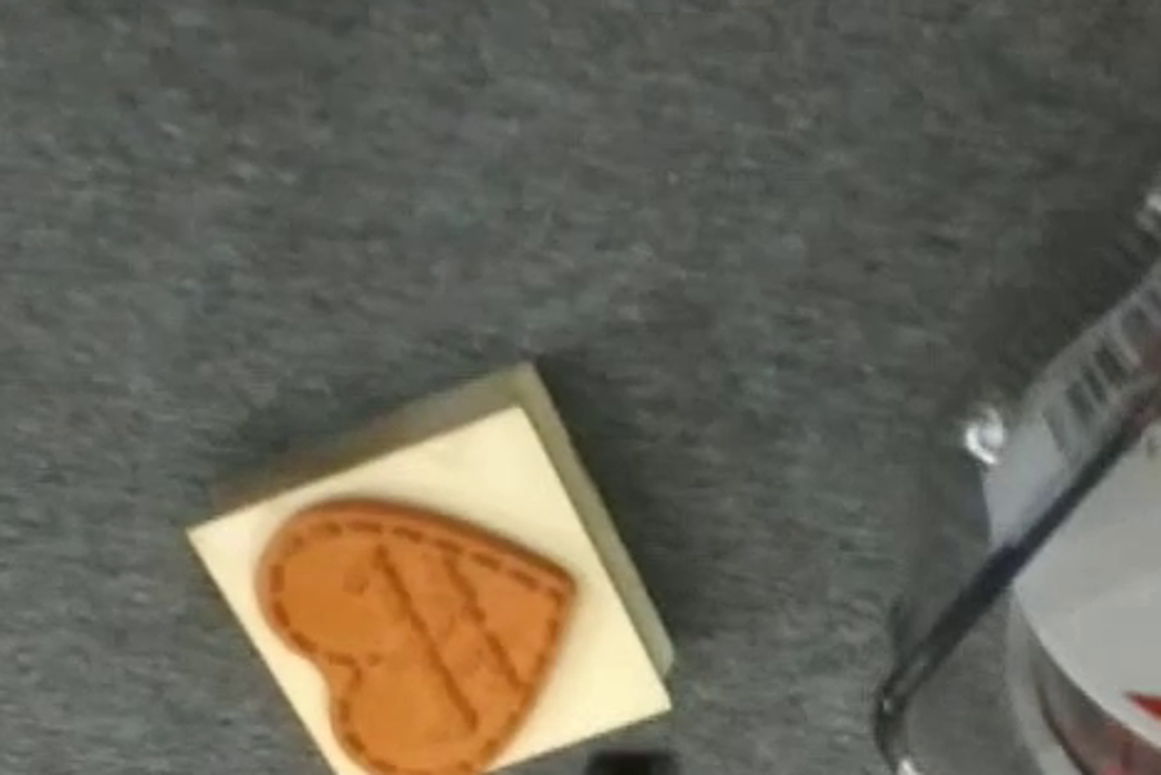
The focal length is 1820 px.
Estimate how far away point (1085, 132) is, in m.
0.245
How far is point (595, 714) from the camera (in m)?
0.266
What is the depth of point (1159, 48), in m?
0.239
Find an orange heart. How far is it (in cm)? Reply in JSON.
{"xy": [409, 597], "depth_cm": 24.9}
